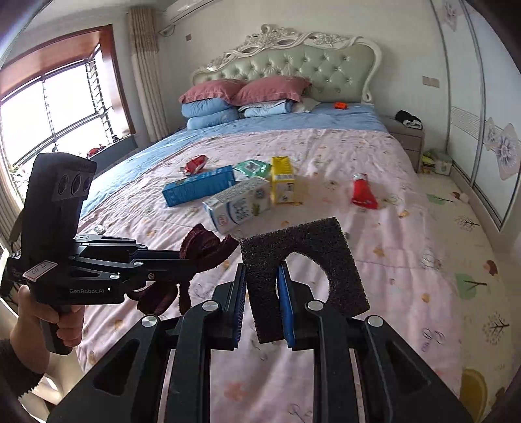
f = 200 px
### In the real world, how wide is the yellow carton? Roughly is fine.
40 millimeters.

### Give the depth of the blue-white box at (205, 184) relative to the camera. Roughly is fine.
441 millimeters.

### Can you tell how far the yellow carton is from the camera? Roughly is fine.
348 millimeters.

